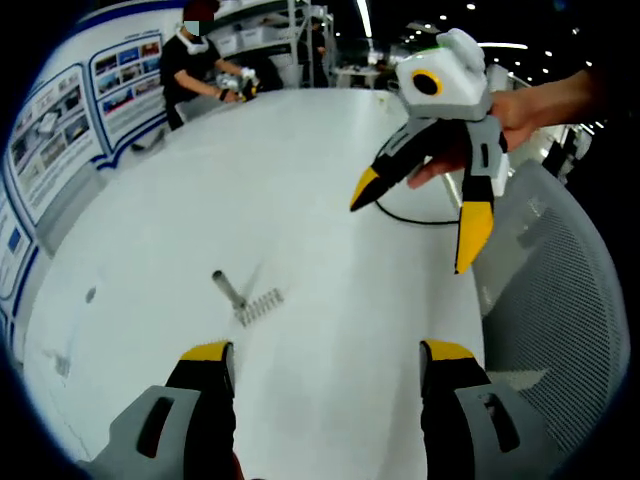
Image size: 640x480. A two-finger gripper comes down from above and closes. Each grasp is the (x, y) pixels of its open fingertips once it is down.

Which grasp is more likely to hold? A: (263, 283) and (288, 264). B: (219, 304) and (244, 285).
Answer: B

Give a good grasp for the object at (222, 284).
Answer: [[228, 308], [230, 278]]

